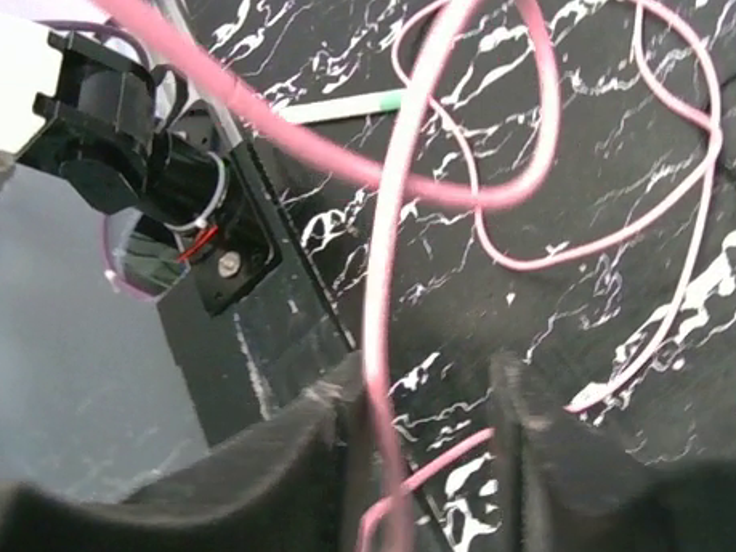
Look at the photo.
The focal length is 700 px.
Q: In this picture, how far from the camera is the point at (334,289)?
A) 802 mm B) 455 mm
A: B)
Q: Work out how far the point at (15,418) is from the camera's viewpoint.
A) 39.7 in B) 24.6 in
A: B)
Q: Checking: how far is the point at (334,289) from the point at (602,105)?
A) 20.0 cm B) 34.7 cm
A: A)
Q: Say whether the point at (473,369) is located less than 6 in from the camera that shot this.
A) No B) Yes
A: A)
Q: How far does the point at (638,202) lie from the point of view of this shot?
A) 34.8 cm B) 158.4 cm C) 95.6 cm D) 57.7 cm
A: A)
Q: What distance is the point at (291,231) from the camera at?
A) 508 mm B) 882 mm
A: A)
